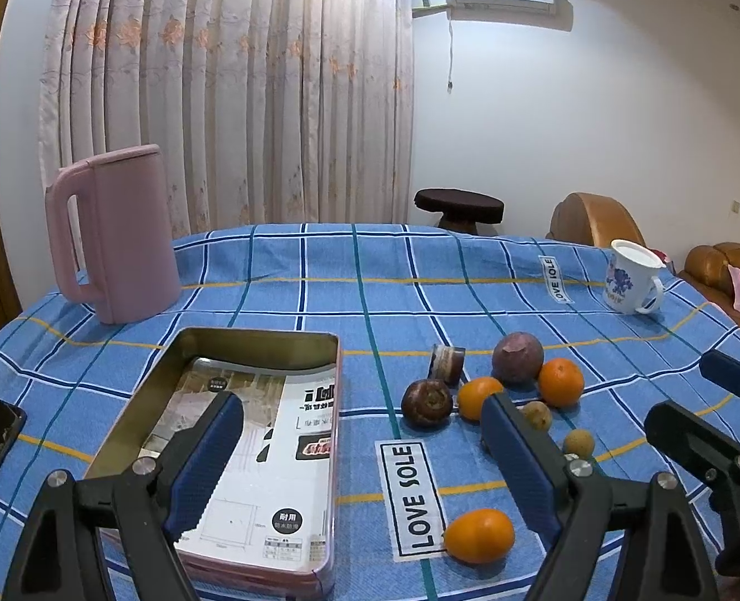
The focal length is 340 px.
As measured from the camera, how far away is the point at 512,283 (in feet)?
1.586

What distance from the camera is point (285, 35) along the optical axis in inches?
42.98

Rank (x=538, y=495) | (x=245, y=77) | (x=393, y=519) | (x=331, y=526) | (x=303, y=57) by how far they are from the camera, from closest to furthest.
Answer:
1. (x=538, y=495)
2. (x=331, y=526)
3. (x=393, y=519)
4. (x=245, y=77)
5. (x=303, y=57)

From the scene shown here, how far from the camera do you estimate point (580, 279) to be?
496 millimetres

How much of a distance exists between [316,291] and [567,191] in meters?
2.475

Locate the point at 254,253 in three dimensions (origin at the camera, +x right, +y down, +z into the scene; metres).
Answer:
(-0.168, -0.069, 0.477)

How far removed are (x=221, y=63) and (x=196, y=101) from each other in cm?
20.1

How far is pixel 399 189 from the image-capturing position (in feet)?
8.172

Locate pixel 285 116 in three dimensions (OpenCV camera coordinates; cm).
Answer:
(-35.5, -78.8, 127.9)

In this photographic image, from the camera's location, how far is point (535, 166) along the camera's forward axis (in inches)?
87.45

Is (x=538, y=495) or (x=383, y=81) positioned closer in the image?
(x=538, y=495)

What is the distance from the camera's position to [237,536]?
0.157 metres

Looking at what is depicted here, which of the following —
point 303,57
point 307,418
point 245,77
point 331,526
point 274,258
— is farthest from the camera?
point 303,57

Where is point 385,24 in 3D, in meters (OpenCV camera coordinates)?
(0.120, -1.838, 1.725)

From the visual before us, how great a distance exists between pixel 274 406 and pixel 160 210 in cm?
29.0

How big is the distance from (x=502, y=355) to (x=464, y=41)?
2.732m

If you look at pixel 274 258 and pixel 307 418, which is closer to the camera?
pixel 307 418

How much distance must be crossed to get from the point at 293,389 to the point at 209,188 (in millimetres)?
1139

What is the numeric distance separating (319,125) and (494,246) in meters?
1.345

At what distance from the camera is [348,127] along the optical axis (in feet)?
5.793

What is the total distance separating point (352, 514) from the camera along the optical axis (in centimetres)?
18.2

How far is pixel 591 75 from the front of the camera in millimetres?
1683
